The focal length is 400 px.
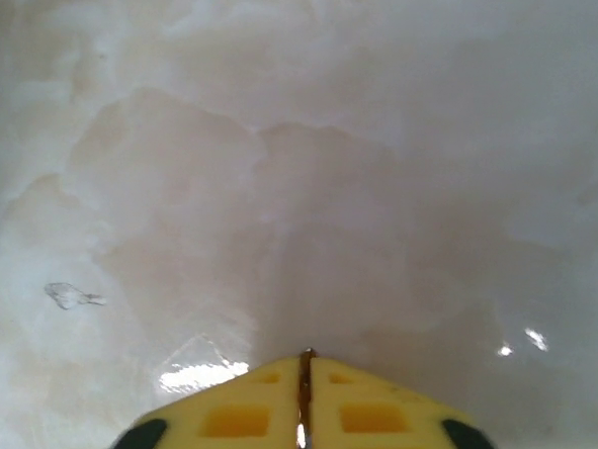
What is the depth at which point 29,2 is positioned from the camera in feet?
0.292

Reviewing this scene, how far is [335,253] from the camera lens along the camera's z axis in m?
0.088

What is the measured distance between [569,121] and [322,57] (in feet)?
0.163

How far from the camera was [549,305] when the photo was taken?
0.082 metres

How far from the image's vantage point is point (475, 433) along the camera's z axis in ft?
0.196

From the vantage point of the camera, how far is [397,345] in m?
0.089

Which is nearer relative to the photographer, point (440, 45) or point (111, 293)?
point (440, 45)

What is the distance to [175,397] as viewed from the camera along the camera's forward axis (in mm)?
101

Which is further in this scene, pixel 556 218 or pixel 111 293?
pixel 111 293

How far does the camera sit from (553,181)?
0.254ft

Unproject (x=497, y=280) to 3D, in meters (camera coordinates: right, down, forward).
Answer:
(0.042, 0.012, 0.083)

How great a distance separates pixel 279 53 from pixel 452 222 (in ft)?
0.165

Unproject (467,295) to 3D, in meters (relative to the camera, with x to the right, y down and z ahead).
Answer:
(0.036, 0.015, 0.084)

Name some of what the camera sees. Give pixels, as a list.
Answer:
- key (304, 387)

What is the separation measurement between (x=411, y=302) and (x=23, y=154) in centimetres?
9.8

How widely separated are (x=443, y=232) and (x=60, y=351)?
101 mm

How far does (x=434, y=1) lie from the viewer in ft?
0.248
